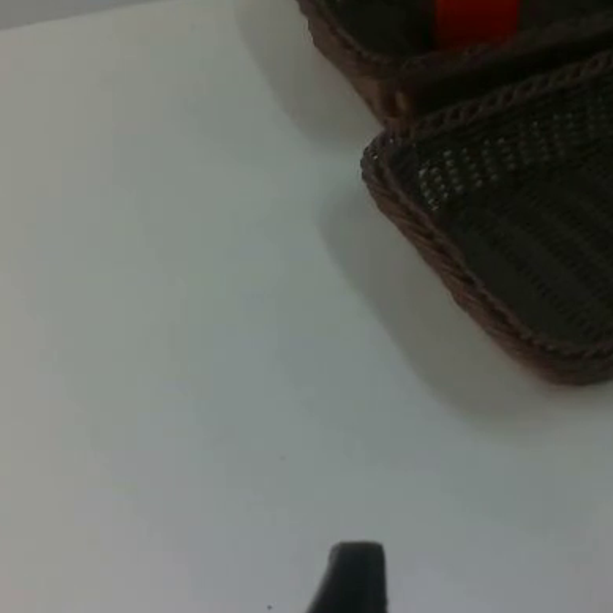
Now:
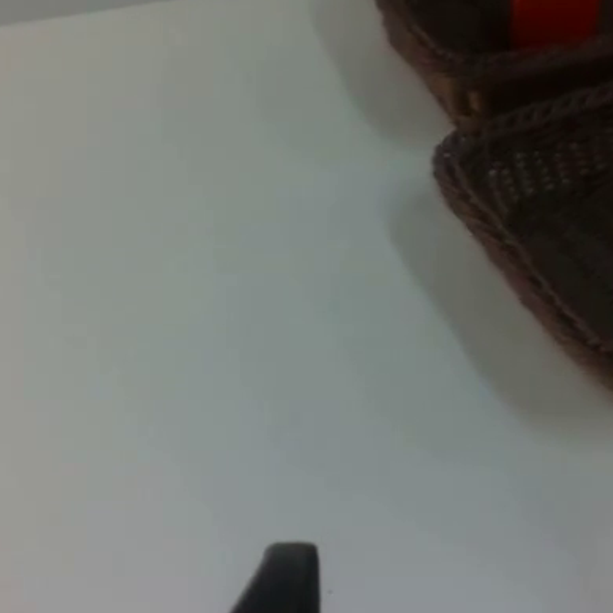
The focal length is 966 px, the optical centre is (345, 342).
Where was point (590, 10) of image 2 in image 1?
[510, 6]
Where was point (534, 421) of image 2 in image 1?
[474, 416]
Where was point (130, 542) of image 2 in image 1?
[73, 564]
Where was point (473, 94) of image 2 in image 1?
[399, 94]
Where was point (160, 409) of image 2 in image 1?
[98, 427]
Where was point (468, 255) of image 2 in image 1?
[403, 255]
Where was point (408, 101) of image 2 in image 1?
[337, 104]
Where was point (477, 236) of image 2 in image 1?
[408, 236]
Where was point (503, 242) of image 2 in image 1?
[433, 241]
